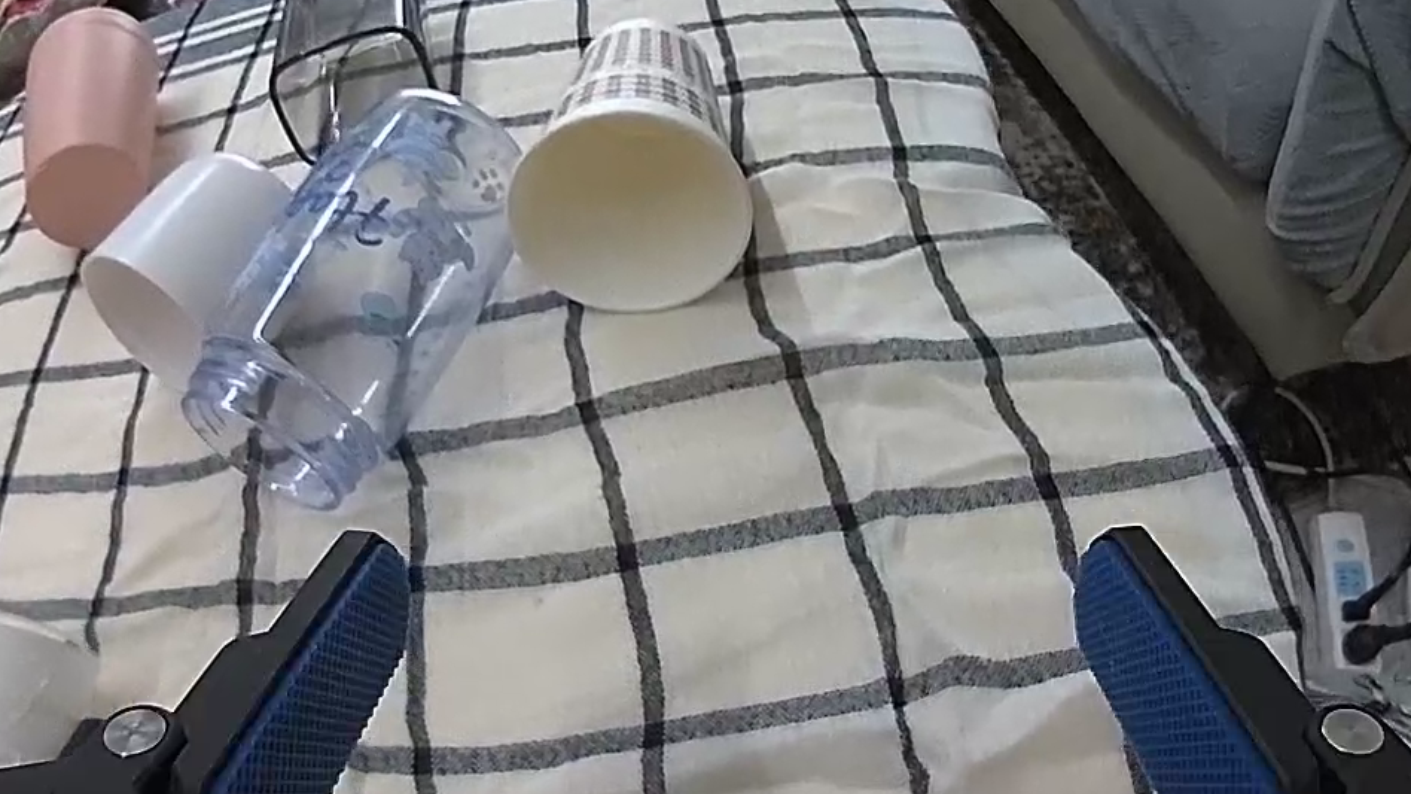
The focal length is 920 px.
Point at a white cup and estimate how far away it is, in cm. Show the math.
Position in the image: (633, 197)
Edges: (551, 119), (748, 241)
Size in the image = sqrt((748 - 551)**2 + (241 - 119)**2) = 232 px
Physical size ~ 7.0 cm
Distance = focal length * physical size / size in the image = 920 * 7.0 / 232 = 27.8 cm
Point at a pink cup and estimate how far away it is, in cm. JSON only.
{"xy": [96, 61], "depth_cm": 32.8}
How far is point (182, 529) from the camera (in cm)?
23.9
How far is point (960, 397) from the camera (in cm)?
26.1
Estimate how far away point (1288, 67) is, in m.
0.557
